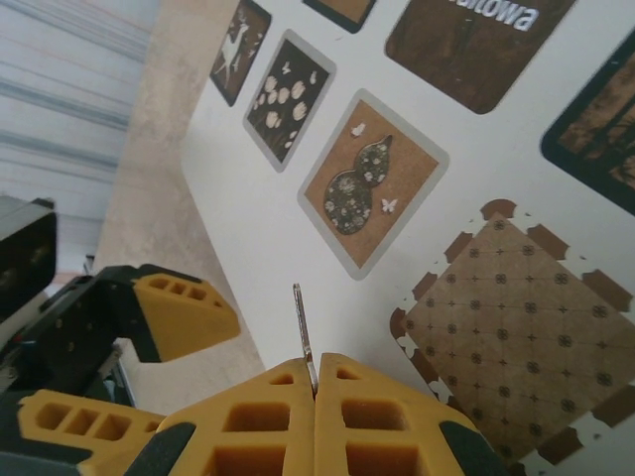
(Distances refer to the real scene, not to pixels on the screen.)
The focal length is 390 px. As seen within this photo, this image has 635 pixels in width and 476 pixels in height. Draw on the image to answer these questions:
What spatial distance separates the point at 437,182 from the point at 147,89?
571mm

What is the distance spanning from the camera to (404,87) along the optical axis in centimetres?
9.5

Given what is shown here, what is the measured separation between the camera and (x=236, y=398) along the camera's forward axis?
0.07 meters

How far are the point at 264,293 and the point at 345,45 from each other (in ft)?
0.26

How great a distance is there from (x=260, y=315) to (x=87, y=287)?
139 mm

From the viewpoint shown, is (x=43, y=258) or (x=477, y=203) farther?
(x=43, y=258)

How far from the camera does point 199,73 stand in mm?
415

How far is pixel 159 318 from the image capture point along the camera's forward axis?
0.23 metres

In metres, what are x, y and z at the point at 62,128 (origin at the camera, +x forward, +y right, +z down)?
(0.613, -0.401, -0.170)

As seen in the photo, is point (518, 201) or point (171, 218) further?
point (171, 218)

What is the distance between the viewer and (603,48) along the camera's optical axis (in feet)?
0.21

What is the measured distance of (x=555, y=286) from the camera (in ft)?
0.21

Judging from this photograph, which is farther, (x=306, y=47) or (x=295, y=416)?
(x=306, y=47)

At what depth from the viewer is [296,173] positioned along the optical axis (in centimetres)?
12.4

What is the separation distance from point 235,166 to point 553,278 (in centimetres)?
12.0

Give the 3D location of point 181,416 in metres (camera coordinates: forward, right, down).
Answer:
(0.066, -0.023, 0.031)

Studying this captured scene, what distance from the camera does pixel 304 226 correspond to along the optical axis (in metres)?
0.12
